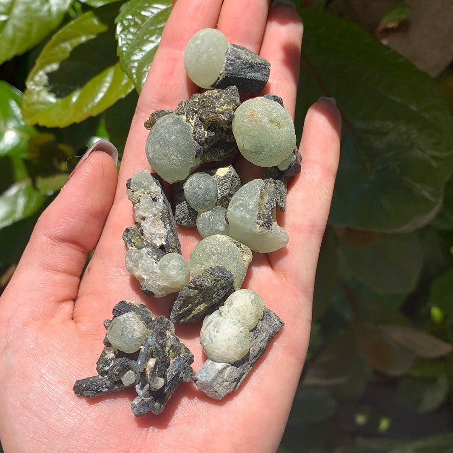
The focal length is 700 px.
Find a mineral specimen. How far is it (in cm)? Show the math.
Location: (140, 363)
Endpoints: (91, 397), (173, 326)
Span in pixels = sqrt((173 - 91)**2 + (397 - 326)**2) = 108 px
True span ~ 3.5 cm
Depth = focal length * true span / span in pixels = 700 * 3.5 / 108 = 22.7 cm
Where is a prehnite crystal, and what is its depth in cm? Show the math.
Location: (258, 216)
Endpoints: (257, 179), (258, 251)
Span in pixels = sqrt((258 - 257)**2 + (251 - 179)**2) = 72 px
True span ~ 2.5 cm
Depth = focal length * true span / span in pixels = 700 * 2.5 / 72 = 24.3 cm
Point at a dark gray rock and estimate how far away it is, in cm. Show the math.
Location: (239, 369)
Endpoints: (205, 393), (279, 319)
Span in pixels = sqrt((279 - 205)**2 + (393 - 319)**2) = 105 px
True span ~ 3.4 cm
Depth = focal length * true span / span in pixels = 700 * 3.4 / 105 = 22.7 cm
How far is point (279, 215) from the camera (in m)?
0.254
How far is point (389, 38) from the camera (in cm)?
27.5
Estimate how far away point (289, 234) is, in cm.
25.2
